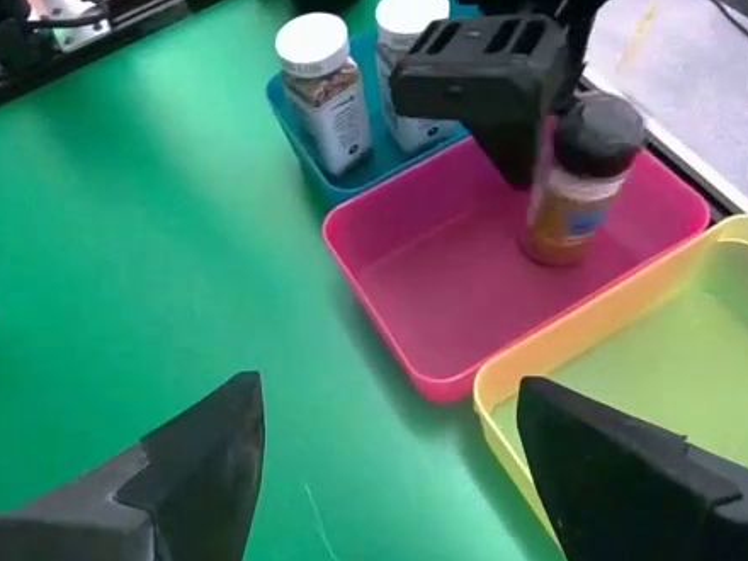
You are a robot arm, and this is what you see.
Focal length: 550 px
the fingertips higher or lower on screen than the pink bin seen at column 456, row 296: Lower
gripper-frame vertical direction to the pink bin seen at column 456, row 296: Down
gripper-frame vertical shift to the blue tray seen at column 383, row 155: 1.2 centimeters up
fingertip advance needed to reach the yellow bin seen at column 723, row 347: 19.7 centimeters
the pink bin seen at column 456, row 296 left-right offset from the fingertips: 6.3 centimeters right
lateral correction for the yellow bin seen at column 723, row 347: Right
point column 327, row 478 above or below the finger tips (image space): Below
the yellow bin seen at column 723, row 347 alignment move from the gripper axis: 21.1 centimeters right, 8.1 centimeters down
